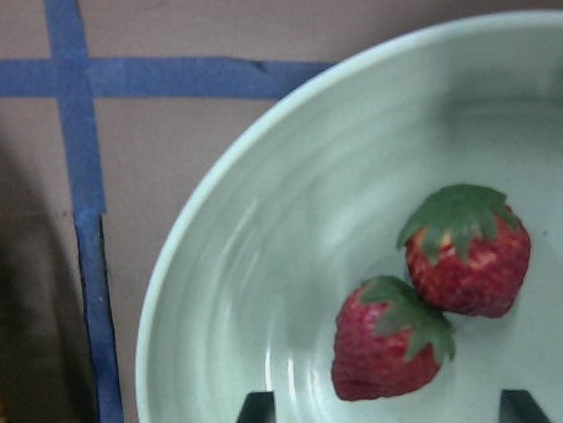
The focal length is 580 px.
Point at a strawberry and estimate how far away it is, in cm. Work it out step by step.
Pixel: (393, 339)
Edge pixels: (380, 276), (398, 393)
Size in pixels = sqrt((398 - 380)^2 + (393 - 276)^2) = 118 px
Actual size: about 3.1 cm
Distance = focal length * actual size / size in pixels = 580 * 3.1 / 118 = 15.2 cm
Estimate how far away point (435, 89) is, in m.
0.13
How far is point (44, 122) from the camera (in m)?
0.15
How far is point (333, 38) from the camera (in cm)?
14.6
